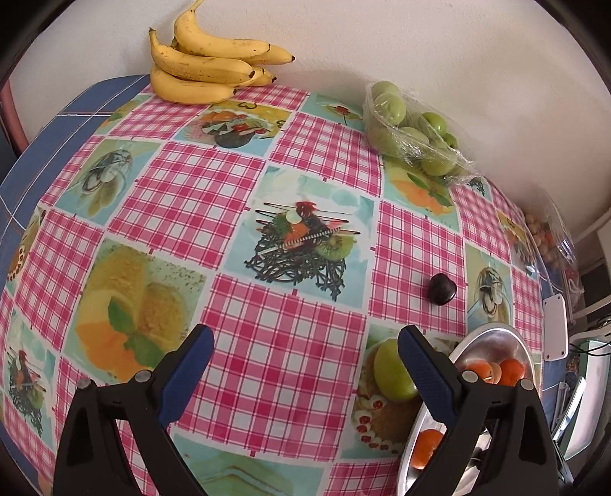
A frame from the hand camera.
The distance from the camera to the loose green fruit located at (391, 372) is 13.9 centimetres.
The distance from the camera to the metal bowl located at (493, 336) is 17.4 centimetres.
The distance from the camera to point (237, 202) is 19.7 centimetres.
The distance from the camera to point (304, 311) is 17.3 centimetres.
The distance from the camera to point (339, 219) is 21.3 centimetres.
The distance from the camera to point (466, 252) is 23.7 centimetres.
